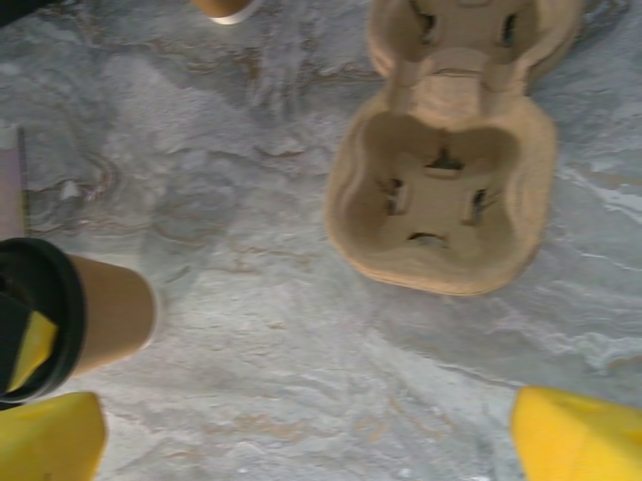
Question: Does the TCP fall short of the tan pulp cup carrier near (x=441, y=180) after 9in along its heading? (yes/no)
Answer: No

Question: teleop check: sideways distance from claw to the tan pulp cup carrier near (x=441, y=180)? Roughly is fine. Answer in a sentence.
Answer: Lining my fingers up with the tan pulp cup carrier near (x=441, y=180) takes a sideways move of 3in to the right.

